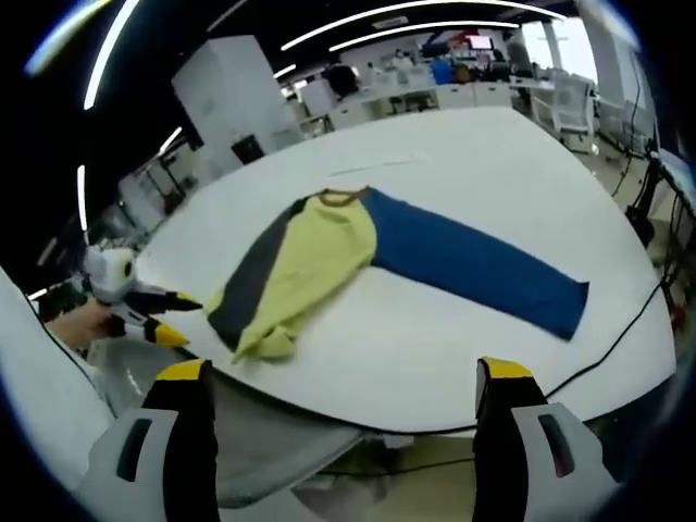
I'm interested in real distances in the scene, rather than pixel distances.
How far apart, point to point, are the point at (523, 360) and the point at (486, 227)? 20.5cm.
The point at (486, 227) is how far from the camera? 29.9cm.
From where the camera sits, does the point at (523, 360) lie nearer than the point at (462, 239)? Yes.
